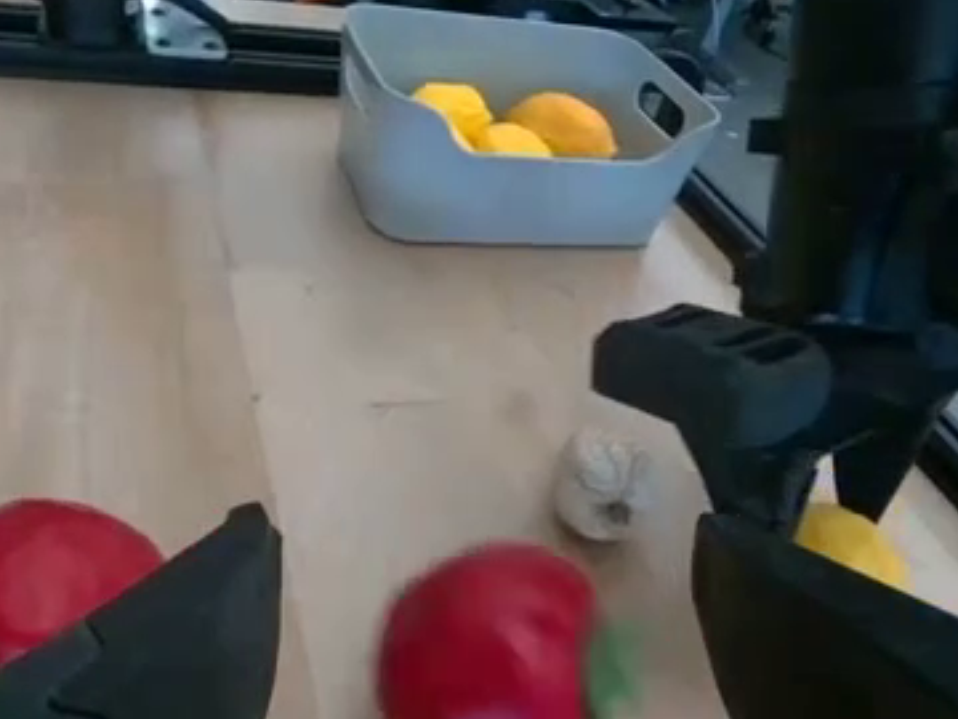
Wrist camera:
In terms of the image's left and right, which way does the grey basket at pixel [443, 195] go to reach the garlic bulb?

Right.

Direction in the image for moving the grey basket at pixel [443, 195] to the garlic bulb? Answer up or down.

Down.

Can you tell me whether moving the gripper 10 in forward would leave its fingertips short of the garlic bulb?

No.

